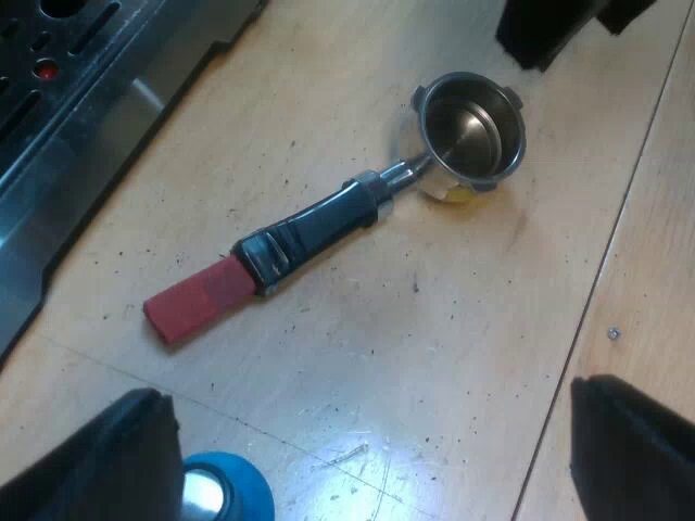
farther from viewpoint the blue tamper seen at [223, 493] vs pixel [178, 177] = pixel [178, 177]
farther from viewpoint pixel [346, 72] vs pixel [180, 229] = pixel [346, 72]
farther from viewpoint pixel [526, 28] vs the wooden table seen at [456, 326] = wooden table seen at [456, 326]
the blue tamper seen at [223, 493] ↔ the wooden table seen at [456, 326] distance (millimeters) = 149
